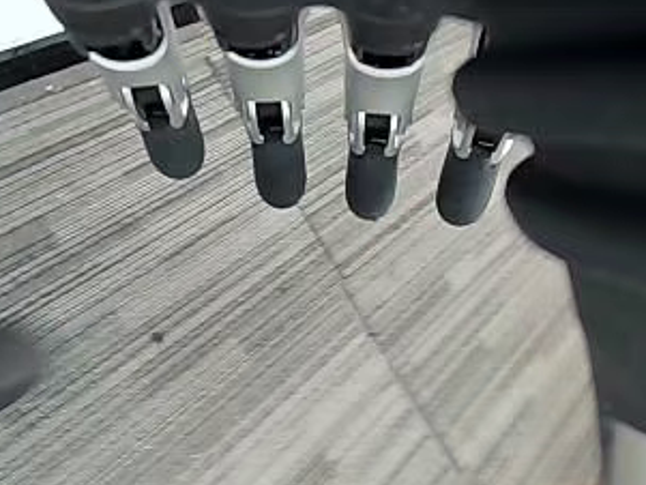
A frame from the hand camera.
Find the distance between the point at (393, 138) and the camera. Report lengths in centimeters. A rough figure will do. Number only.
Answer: 17
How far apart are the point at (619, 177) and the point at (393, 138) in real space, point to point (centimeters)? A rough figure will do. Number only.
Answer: 10
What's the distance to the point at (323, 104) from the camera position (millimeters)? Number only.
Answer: 845
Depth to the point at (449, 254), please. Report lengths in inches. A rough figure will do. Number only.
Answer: 35
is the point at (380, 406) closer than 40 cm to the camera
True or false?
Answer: False.
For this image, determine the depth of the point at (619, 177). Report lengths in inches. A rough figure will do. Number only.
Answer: 3
